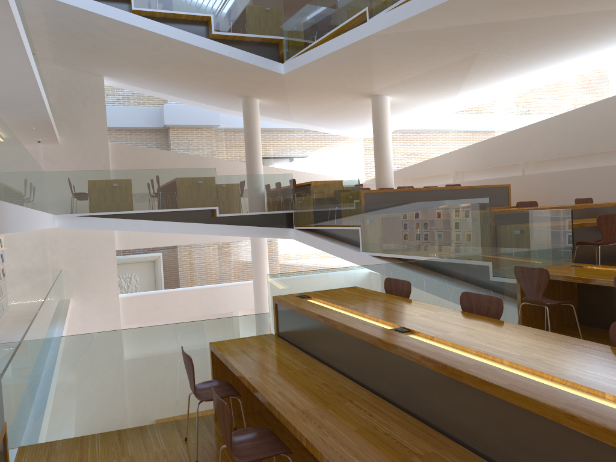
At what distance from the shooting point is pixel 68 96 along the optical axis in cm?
1344

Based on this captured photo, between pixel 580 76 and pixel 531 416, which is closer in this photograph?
pixel 531 416

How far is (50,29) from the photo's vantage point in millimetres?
10941

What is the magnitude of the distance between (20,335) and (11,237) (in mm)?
4800

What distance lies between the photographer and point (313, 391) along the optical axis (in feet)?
9.51

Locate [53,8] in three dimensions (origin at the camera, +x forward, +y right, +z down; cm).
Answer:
(981, -467, -409)

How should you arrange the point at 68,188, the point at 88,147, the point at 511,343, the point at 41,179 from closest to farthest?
the point at 511,343 < the point at 41,179 < the point at 68,188 < the point at 88,147

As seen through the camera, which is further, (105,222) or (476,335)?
(105,222)

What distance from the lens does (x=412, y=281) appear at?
4816 millimetres

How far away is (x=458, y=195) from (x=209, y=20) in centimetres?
598

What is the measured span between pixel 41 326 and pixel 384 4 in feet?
21.7

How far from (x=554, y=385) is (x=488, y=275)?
10.5ft

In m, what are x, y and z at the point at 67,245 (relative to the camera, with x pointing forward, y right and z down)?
(13.46, -6.08, 0.37)

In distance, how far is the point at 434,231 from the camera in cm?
724

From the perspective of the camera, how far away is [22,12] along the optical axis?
23.9 feet

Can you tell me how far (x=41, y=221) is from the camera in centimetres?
649

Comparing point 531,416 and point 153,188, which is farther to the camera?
point 153,188

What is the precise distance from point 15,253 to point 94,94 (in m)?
4.43

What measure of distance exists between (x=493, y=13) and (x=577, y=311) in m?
4.17

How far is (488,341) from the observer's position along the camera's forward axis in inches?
100.0

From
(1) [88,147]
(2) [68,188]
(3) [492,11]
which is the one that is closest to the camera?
(3) [492,11]

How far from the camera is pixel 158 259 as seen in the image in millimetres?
14673

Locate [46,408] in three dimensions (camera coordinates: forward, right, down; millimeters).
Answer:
(3904, -1917, 1297)
